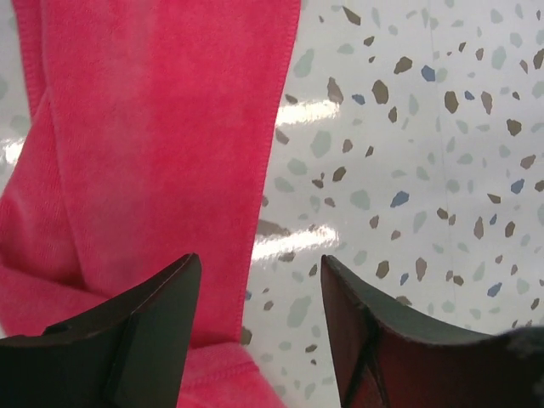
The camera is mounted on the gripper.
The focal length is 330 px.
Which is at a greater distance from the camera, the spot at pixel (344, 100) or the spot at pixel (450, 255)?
the spot at pixel (450, 255)

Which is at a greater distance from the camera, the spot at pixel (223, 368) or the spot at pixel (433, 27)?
the spot at pixel (433, 27)

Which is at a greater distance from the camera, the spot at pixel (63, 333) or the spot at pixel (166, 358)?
the spot at pixel (166, 358)

